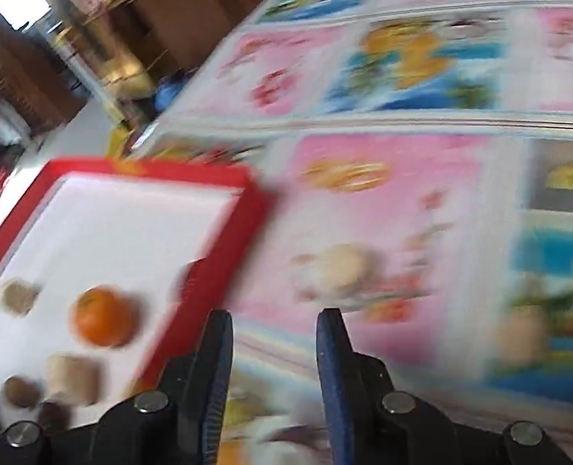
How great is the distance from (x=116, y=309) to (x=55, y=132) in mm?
3863

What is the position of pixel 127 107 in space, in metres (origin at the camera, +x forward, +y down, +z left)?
(2.244, -0.711, 0.910)

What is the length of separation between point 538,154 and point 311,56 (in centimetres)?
22.2

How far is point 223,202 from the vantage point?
25.6cm

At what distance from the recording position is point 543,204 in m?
0.167

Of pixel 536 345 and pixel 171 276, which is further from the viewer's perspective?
pixel 171 276

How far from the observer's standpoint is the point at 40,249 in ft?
1.070

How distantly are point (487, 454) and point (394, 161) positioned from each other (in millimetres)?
181

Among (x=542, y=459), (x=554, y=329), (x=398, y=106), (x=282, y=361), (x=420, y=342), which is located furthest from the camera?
(x=398, y=106)

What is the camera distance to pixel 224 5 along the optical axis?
1.322 metres

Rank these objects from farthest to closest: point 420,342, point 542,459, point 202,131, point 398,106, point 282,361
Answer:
point 202,131
point 398,106
point 282,361
point 420,342
point 542,459

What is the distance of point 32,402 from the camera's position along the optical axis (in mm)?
217

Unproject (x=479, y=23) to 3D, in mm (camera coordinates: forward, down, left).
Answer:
(269, -156, -147)

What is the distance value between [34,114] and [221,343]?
13.784 feet

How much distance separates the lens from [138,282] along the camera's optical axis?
24.9 cm

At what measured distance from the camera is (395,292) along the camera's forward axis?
18.0 cm

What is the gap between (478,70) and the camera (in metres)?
0.238

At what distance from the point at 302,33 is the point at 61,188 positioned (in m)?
0.280

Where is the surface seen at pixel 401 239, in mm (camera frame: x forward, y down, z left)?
(195, 4, -54)

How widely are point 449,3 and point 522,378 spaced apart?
30.4 centimetres

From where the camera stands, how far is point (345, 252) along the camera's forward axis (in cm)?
18.8

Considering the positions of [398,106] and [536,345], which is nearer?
[536,345]

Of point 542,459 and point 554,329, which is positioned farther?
point 554,329
